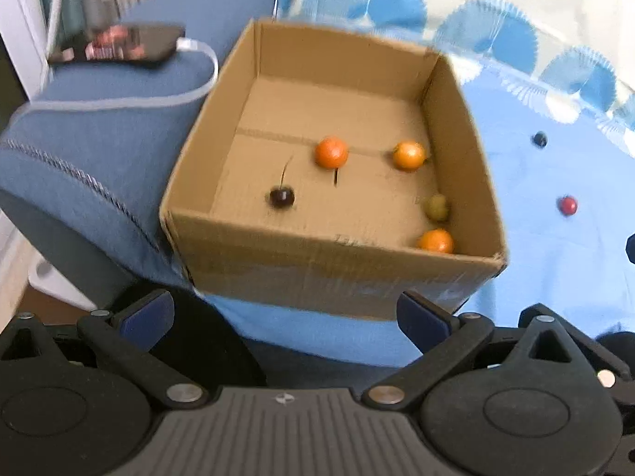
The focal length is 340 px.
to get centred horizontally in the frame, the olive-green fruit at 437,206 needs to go left.
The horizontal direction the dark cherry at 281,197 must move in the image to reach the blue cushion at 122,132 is left.
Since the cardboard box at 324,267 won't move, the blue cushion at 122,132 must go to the right in the image to meet it.
